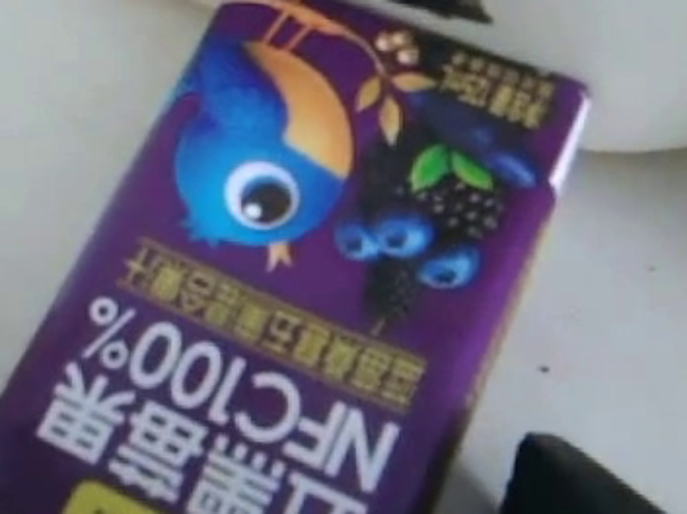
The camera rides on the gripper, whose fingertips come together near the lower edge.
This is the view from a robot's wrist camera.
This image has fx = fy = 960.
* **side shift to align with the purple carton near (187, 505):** left 0.5 cm
